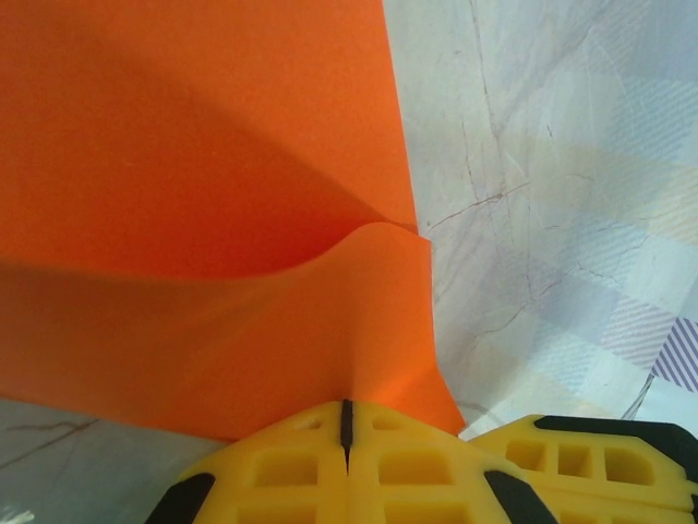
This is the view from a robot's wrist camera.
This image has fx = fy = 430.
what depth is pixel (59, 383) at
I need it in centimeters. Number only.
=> 5.1
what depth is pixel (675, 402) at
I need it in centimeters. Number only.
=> 54.7
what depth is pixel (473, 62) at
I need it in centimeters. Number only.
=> 8.0
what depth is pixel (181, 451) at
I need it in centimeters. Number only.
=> 6.8
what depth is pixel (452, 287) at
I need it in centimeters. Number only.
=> 10.7
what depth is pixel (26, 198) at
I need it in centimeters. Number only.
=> 4.3
